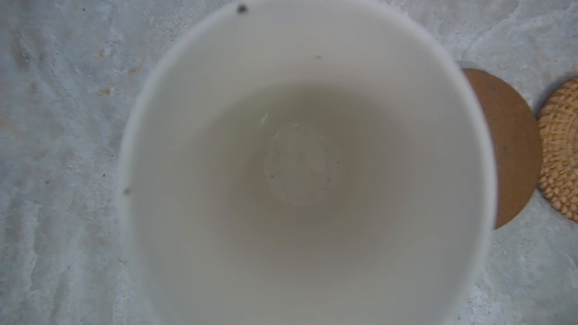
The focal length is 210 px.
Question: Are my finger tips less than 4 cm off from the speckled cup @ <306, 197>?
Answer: no

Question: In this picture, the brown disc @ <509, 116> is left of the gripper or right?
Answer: Going by the photo, right.

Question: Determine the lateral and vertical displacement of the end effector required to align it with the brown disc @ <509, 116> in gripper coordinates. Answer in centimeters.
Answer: Go 15 cm to the right and 4 cm up.

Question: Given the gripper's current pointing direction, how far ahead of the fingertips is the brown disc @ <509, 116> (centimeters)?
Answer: Looks like 8 cm.

